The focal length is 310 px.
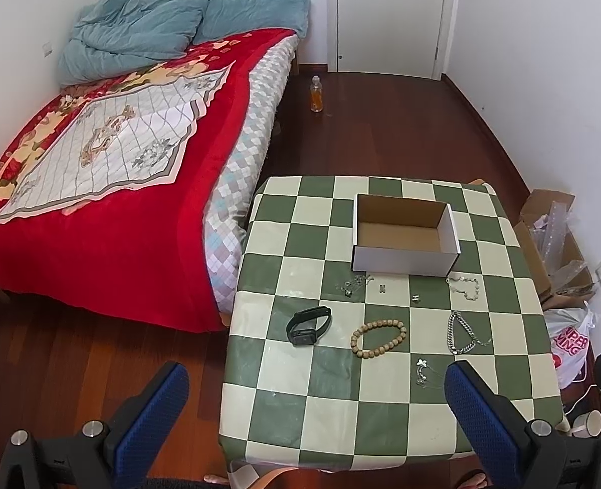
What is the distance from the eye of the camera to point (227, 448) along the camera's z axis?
360mm

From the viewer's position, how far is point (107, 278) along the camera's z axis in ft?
2.120

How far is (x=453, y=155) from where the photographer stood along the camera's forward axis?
1457mm

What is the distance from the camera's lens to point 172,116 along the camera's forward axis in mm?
841

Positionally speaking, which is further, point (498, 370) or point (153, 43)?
point (153, 43)

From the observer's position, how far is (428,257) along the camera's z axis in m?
0.473

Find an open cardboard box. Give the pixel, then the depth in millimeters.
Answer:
(404, 252), 471 millimeters

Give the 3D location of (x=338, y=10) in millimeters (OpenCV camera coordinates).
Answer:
(247, -1731, 1774)

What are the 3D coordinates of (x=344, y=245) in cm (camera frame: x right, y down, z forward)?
(8.1, 0.1, 56.5)

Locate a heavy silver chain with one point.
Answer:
[462, 333]

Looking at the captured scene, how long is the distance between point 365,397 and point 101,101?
5.370ft

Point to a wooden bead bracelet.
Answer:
[379, 333]

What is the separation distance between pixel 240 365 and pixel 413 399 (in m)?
0.266

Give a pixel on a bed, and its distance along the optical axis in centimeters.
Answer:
(104,192), 64.3 centimeters

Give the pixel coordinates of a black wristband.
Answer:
(309, 325)

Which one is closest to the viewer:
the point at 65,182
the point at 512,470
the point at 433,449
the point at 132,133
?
the point at 512,470

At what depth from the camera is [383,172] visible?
4.483 feet

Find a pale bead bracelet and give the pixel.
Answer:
(464,285)

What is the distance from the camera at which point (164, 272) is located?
0.602m

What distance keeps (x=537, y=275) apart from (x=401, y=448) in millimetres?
801

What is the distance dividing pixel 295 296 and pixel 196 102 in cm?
67.8

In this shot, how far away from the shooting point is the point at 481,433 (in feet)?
0.228

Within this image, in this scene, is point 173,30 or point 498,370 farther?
point 173,30
